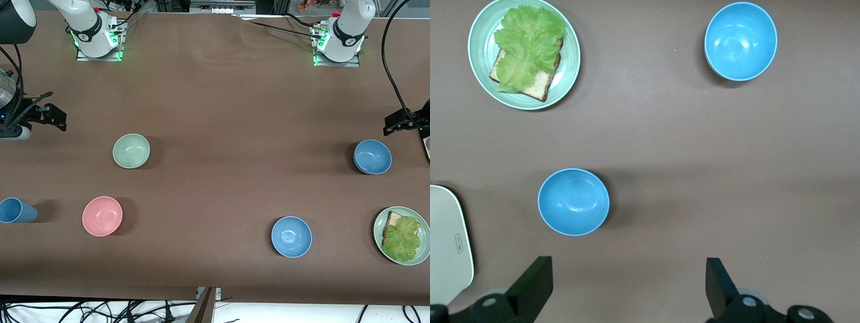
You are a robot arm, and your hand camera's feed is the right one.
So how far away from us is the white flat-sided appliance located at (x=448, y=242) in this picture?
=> 481 millimeters.
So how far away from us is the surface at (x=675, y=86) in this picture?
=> 521 millimeters.
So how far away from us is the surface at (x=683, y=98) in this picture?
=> 526 millimeters.
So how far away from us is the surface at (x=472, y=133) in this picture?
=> 512 millimeters.
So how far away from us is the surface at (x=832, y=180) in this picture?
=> 575 millimeters.
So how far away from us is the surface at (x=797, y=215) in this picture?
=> 585 millimeters.
